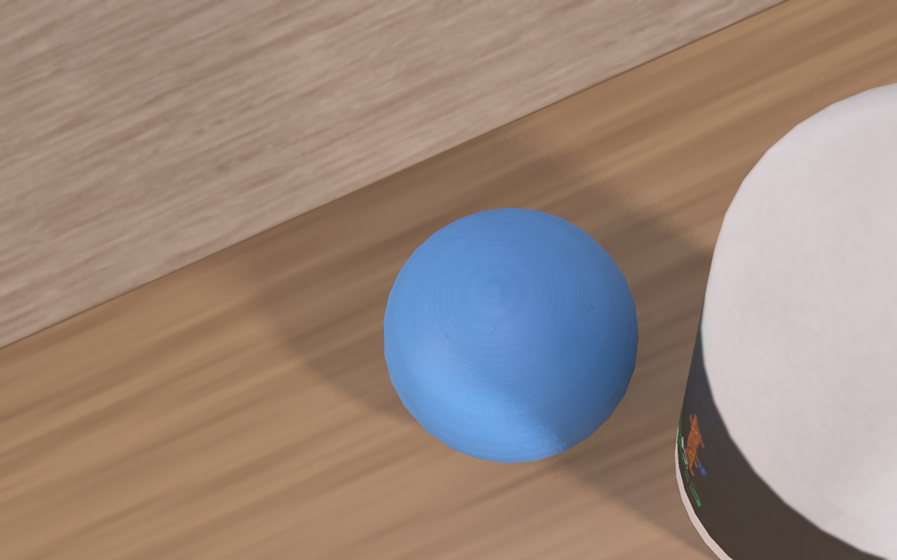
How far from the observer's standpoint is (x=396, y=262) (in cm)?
25.9

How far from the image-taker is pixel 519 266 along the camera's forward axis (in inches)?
7.56

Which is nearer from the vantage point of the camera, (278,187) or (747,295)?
(747,295)

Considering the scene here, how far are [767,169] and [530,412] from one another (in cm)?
8.4

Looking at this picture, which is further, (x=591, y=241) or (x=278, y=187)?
(x=278, y=187)

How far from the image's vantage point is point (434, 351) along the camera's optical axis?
19.4 cm

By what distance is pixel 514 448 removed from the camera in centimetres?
20.0

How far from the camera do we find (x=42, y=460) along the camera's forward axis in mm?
257

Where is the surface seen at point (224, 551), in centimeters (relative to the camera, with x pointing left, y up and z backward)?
(5.6, -6.8, -24.0)

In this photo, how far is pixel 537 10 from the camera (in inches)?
53.81

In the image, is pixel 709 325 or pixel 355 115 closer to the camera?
pixel 709 325

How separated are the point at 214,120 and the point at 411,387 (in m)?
1.269

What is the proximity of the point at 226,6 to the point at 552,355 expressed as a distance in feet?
4.587

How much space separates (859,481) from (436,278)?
0.104m

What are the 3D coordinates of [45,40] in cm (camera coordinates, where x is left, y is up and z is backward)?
(63.0, 37.6, -151.0)

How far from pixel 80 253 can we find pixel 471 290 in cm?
128.1

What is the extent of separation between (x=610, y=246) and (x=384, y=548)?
0.311 feet

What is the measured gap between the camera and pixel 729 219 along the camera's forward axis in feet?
0.405

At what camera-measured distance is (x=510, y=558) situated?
0.745 feet

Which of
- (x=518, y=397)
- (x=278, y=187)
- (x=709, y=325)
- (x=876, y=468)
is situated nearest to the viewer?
(x=876, y=468)

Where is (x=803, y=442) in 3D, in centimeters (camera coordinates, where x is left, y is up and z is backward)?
(-4.0, -1.8, -11.0)

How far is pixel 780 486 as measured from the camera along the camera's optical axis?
12.4cm

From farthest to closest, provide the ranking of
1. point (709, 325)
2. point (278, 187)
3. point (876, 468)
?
point (278, 187) → point (709, 325) → point (876, 468)
